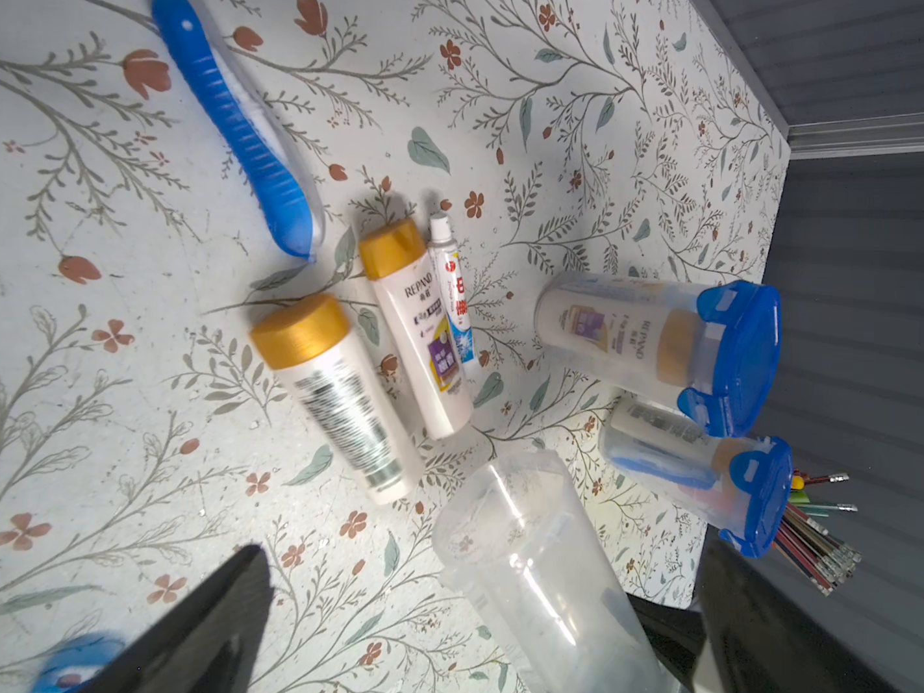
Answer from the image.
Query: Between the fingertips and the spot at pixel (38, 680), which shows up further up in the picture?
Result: In the picture, the fingertips appear further up.
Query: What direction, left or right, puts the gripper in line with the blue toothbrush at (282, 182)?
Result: left
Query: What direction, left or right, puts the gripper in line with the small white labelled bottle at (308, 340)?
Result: left
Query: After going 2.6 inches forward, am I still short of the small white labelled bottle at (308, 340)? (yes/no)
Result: Yes.
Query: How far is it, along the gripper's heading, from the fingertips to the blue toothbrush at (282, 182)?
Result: Estimated 5.1 inches.
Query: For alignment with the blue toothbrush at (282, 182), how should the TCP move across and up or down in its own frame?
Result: You'd move 3.3 inches to the left and 2.0 inches up.
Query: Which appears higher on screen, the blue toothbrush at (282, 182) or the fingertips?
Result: In the photo, the blue toothbrush at (282, 182) appears higher than the fingertips.
